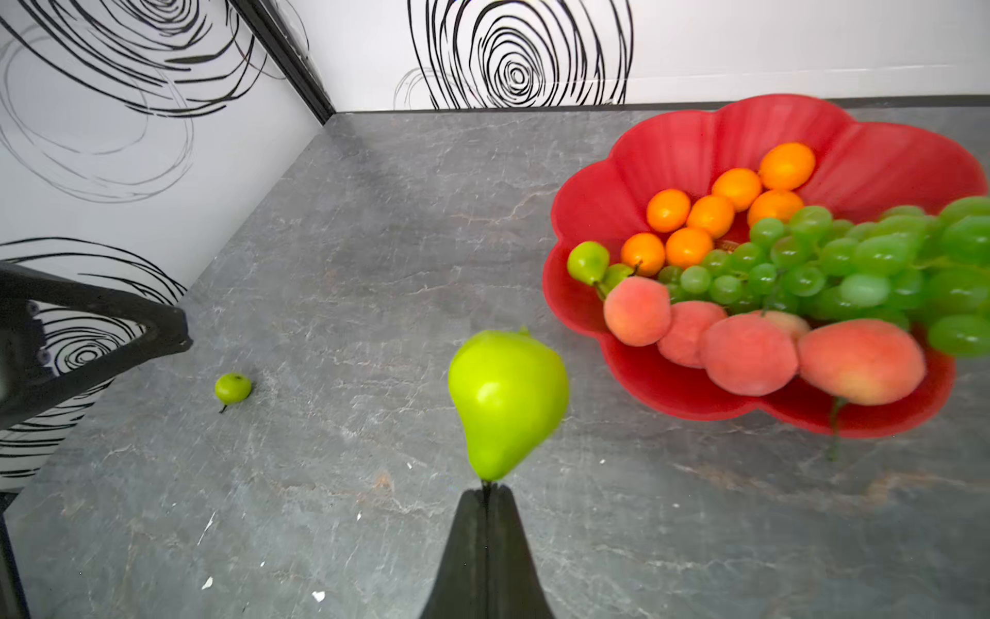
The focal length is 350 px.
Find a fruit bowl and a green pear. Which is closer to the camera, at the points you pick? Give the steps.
Fruit bowl: at (885, 164), depth ≈ 22.7 cm
Green pear: at (507, 381), depth ≈ 7.9 cm
Comparison: 7.9 < 22.7
Answer: green pear
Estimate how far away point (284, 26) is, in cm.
60.9
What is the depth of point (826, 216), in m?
0.203
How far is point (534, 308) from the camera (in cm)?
31.4
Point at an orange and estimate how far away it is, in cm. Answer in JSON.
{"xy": [789, 162], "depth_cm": 25.0}
